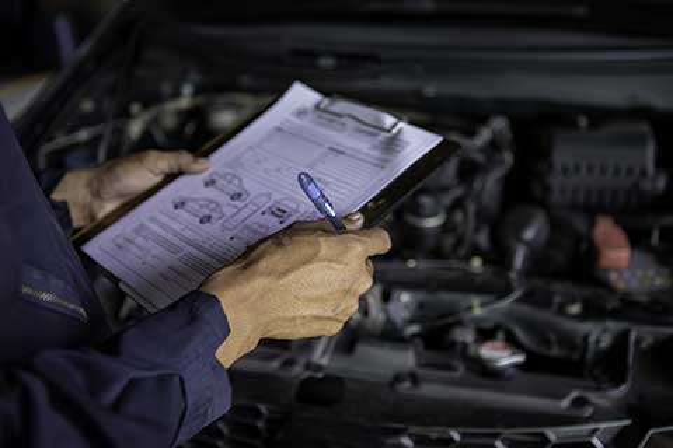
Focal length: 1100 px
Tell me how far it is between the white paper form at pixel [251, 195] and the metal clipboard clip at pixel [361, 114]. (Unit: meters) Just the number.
0.155
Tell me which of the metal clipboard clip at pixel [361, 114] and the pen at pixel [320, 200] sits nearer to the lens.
pen
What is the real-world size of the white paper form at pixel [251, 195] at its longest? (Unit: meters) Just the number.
0.334
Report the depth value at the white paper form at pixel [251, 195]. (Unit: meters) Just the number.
1.099
